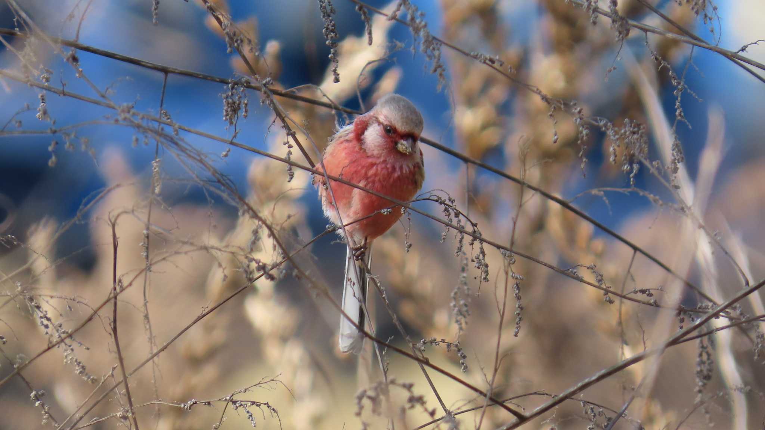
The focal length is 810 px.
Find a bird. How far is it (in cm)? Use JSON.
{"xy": [363, 210], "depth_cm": 45.4}
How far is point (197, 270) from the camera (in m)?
0.586
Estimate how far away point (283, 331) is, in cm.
48.0
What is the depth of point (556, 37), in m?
0.613
